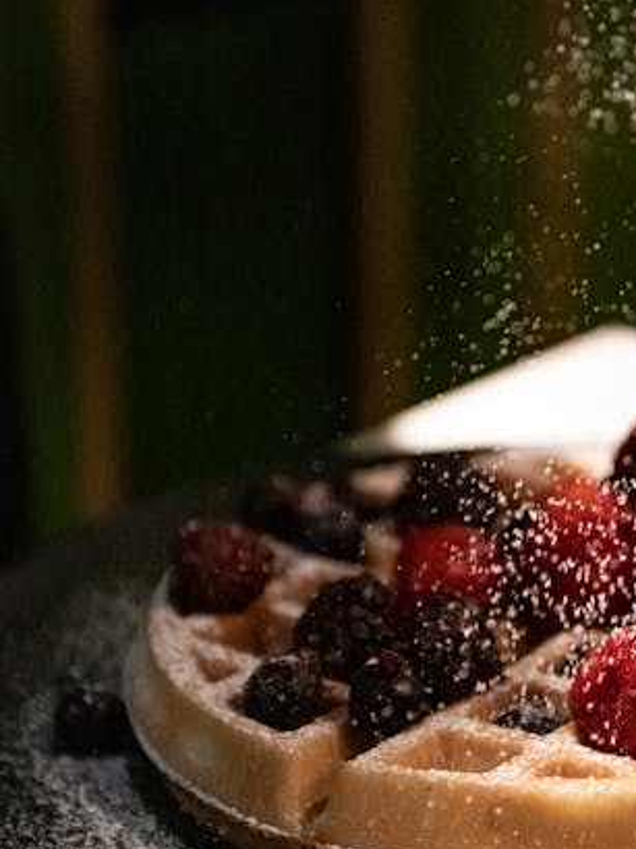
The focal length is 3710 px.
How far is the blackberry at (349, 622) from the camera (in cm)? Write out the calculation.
Opposite edges: (386, 585), (319, 665)
Physical size ≈ 2.1 cm
Size in pixels = √((386 − 319)² + (665 − 585)²) = 104 px
Distance = focal length × physical size ÷ size in pixels = 3710 × 2.1 ÷ 104 = 74.9 cm
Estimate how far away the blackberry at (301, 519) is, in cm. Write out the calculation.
Opposite edges: (244, 493), (363, 543)
Physical size ≈ 2.8 cm
Size in pixels = √((363 − 244)² + (543 − 493)²) = 129 px
Distance = focal length × physical size ÷ size in pixels = 3710 × 2.8 ÷ 129 = 80.5 cm
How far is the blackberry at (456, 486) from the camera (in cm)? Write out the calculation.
Opposite edges: (395, 506), (504, 506)
Physical size ≈ 2.3 cm
Size in pixels = 504 − 395 = 109 px
Distance = focal length × physical size ÷ size in pixels = 3710 × 2.3 ÷ 109 = 78.3 cm
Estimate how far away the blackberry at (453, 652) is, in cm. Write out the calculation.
Opposite edges: (443, 597), (443, 707)
Physical size ≈ 2.1 cm
Size in pixels = 707 − 597 = 110 px
Distance = focal length × physical size ÷ size in pixels = 3710 × 2.1 ÷ 110 = 70.8 cm
